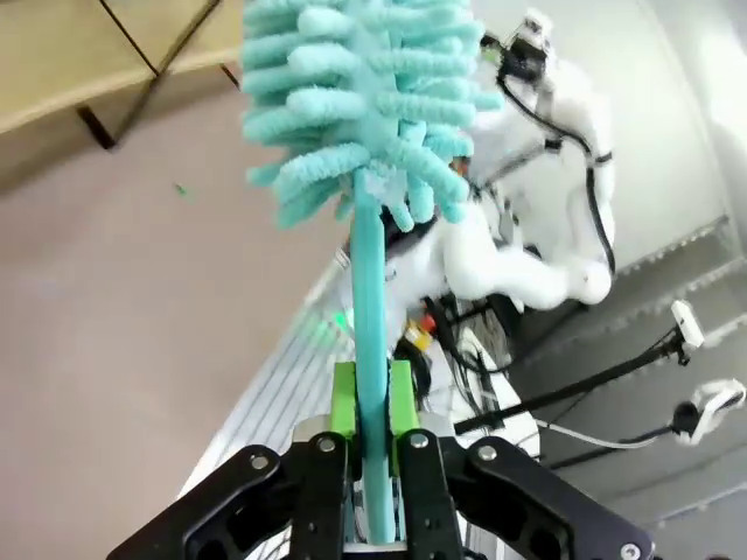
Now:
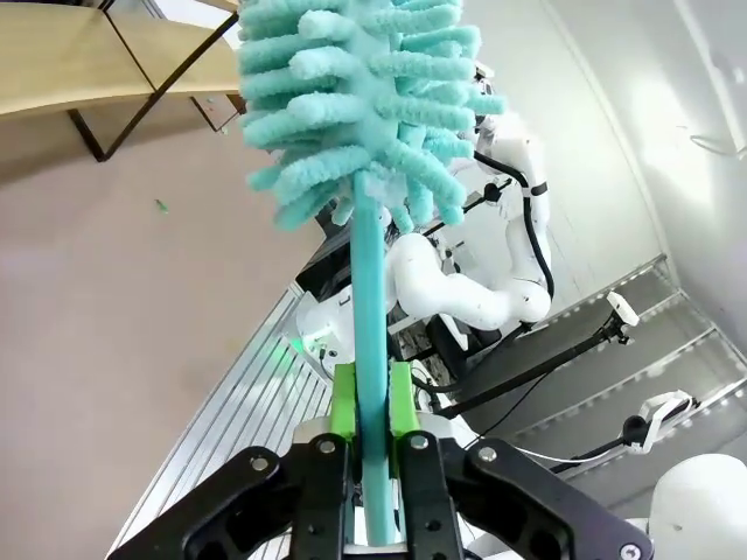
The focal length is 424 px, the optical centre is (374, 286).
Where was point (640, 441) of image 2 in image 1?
[689, 431]
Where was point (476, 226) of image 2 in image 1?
[537, 173]
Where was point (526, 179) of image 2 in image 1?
[590, 146]
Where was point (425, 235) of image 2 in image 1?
[484, 188]
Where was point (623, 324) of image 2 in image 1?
[685, 343]
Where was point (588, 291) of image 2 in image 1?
[649, 249]
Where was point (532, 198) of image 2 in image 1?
[596, 170]
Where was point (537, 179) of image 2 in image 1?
[601, 148]
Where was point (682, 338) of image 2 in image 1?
[740, 310]
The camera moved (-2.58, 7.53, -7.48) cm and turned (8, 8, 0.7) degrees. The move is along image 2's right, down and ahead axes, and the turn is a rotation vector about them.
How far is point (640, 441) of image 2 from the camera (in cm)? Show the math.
Match in image 1: (689, 431)
Lens distortion: too large to triangulate
Depth by eye ≈ 115.6 cm
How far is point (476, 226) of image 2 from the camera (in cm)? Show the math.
Match in image 1: (537, 173)
Lens distortion: too large to triangulate
Depth by eye ≈ 332.3 cm
